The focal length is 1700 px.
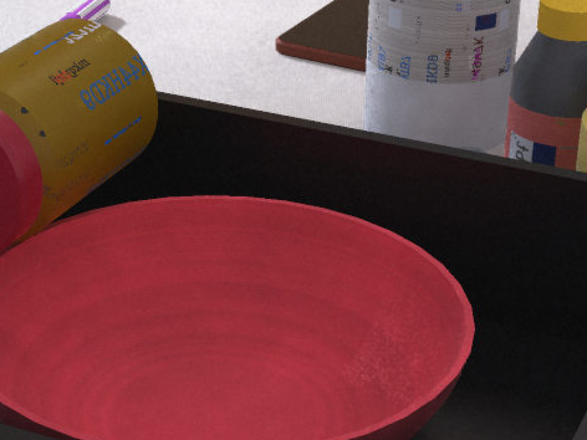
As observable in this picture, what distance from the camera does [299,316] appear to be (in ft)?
2.251

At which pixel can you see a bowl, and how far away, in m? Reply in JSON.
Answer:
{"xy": [218, 338], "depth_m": 0.685}

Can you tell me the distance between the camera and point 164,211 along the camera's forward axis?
696 mm

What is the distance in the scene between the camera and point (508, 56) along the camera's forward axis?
2.827 feet

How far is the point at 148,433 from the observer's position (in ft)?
2.056

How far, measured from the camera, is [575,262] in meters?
0.688

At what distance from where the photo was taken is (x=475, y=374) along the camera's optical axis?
0.677 metres

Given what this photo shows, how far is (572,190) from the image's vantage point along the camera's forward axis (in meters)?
0.675

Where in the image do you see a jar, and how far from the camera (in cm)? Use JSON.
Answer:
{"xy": [23, 137], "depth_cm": 62.6}

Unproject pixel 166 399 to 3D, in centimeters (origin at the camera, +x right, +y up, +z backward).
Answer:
(-4.9, -6.9, -64.7)

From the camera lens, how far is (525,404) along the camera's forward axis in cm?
65.9
